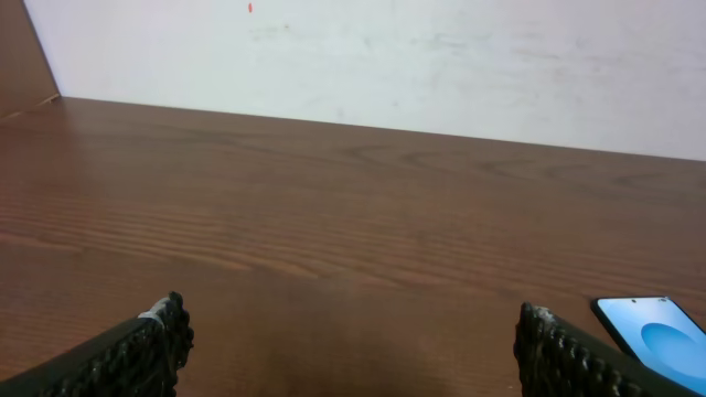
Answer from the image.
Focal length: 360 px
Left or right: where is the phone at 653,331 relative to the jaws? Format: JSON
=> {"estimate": "right"}
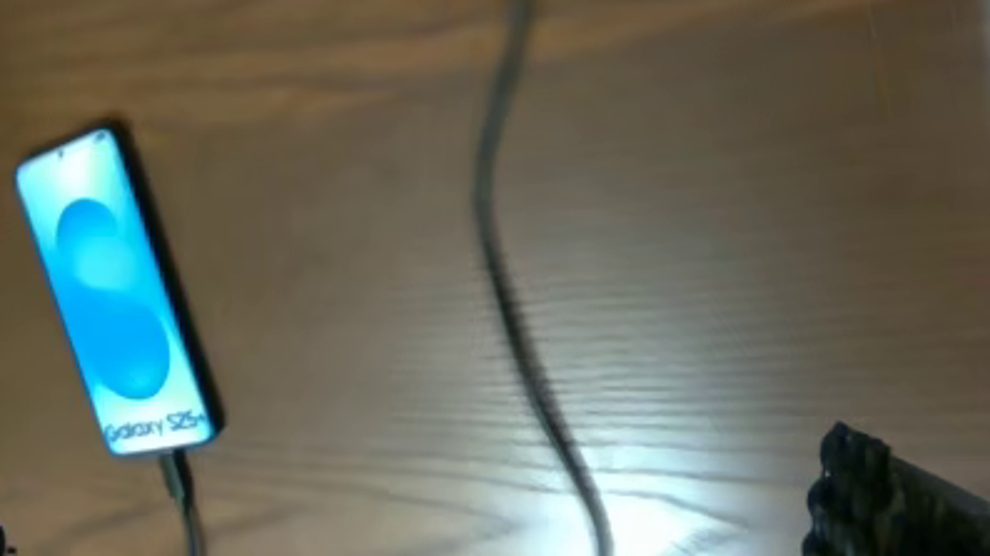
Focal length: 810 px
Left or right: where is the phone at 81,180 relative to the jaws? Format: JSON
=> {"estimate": "left"}
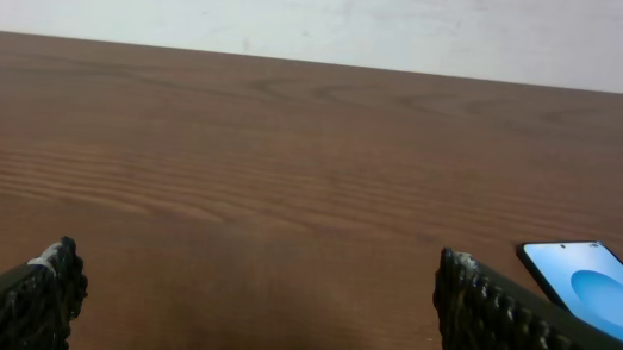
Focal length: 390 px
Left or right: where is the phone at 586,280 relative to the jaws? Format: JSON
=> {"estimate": "right"}
